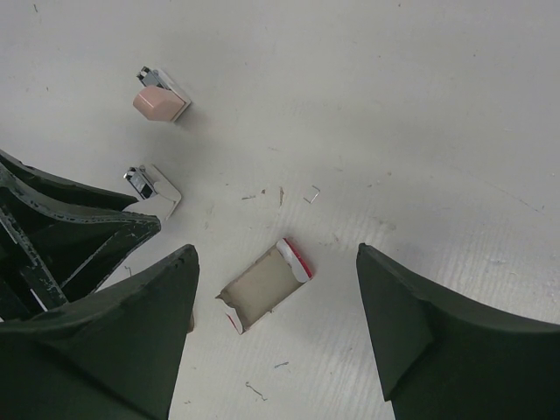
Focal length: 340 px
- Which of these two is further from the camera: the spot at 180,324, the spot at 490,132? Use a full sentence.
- Between the spot at 180,324 and the spot at 490,132, the one lying at greater depth is the spot at 490,132.
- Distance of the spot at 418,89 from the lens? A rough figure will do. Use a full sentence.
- Along the camera's viewing axis, the spot at 418,89 is 250 mm out.
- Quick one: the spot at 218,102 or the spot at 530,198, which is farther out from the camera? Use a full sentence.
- In terms of distance to the camera, between the spot at 530,198 and the spot at 218,102 the larger belongs to the spot at 218,102.
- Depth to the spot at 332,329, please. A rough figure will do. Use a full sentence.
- The z-distance from the camera to the spot at 332,329 is 254 mm.
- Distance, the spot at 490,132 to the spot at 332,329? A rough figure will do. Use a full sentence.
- A string stretched from the spot at 490,132 to the spot at 332,329 would measure 178 mm.
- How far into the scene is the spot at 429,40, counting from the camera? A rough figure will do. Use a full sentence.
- From the lens, the spot at 429,40 is about 250 mm away.
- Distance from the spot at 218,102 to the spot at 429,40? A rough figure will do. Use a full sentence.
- Measured in 3D, the distance from the spot at 429,40 to the spot at 218,102 is 179 mm.
